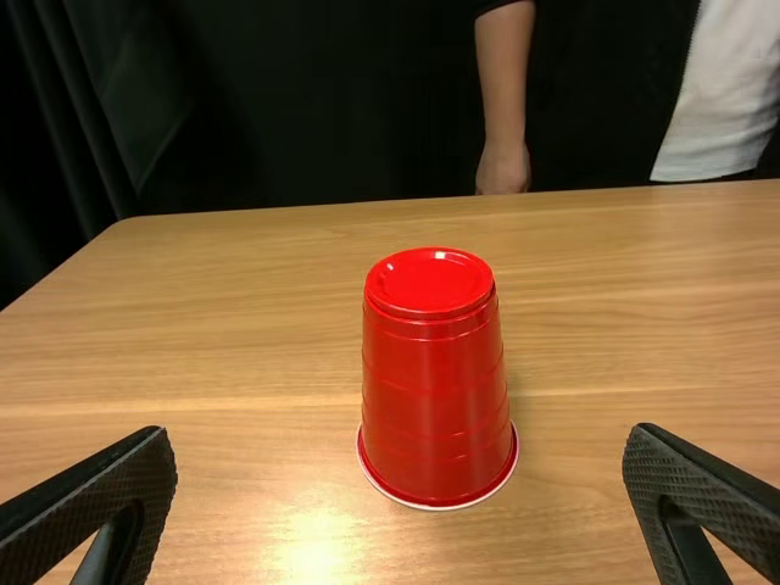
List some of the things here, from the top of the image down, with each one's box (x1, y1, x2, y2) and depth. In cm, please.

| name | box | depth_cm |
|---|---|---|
| white cloth | [651, 0, 780, 182] | 59.3 |
| black curtain | [0, 0, 481, 303] | 63.5 |
| red plastic cup | [357, 247, 519, 509] | 22.9 |

